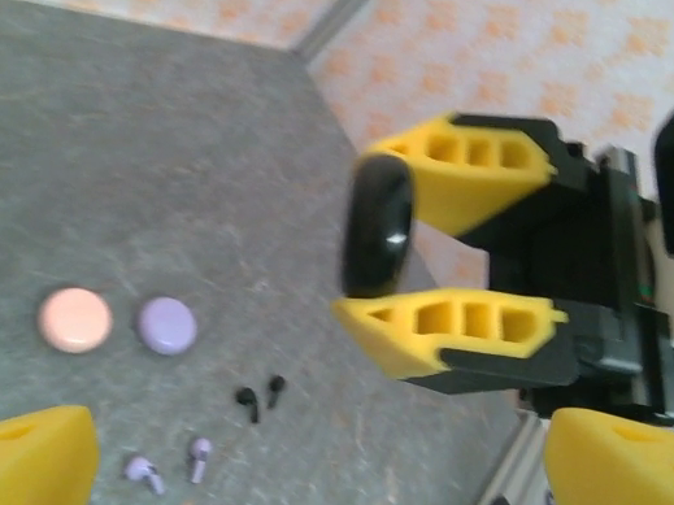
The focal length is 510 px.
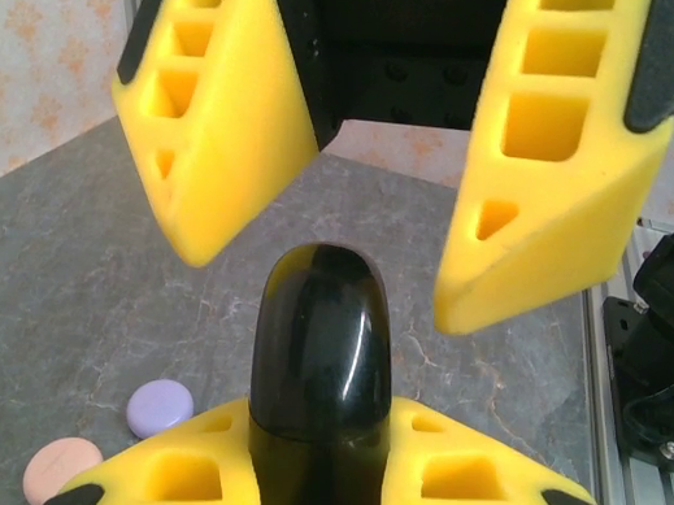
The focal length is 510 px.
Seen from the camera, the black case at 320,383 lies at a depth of 65 mm.
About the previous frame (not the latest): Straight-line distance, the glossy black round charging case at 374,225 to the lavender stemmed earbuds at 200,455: 322 mm.
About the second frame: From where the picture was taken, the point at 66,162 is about 663 mm away.
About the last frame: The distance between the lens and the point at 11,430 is 367 mm.
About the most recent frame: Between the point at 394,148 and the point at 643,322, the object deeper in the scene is the point at 394,148.
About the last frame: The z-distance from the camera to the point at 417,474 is 66 mm.
